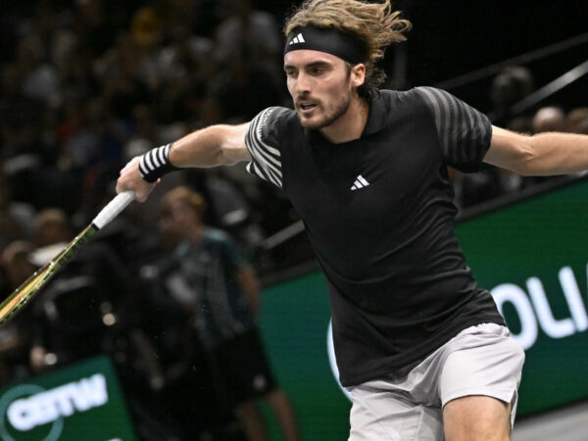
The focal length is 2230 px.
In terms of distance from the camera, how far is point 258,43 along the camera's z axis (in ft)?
58.5

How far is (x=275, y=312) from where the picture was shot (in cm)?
1369

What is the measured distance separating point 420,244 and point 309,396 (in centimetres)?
582

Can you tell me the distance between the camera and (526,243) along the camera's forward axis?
13.4 m

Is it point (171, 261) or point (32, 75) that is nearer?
point (171, 261)

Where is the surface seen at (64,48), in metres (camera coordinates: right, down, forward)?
(-2.40, -1.80, 23.28)

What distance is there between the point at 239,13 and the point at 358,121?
10.7 metres

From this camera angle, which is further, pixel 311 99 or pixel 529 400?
pixel 529 400

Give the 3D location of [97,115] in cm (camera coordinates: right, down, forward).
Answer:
(-179, -96, 2028)

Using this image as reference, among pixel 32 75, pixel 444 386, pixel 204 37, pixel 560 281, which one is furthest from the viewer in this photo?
pixel 32 75

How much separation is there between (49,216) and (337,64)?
8347 millimetres

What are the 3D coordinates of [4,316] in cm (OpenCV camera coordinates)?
(-118, 39, 912)

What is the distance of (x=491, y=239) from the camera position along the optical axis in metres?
13.4

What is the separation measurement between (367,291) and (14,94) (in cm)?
1612

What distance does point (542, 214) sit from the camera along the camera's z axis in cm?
1329

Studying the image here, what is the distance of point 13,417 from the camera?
1409cm

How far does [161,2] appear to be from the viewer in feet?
70.7

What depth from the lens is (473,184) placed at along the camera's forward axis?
534 inches

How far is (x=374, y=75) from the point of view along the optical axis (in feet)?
27.6

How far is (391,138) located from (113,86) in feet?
42.6

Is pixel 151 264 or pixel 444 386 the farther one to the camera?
pixel 151 264

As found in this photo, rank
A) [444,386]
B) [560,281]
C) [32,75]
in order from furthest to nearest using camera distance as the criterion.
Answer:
[32,75]
[560,281]
[444,386]

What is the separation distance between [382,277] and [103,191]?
9.58 metres
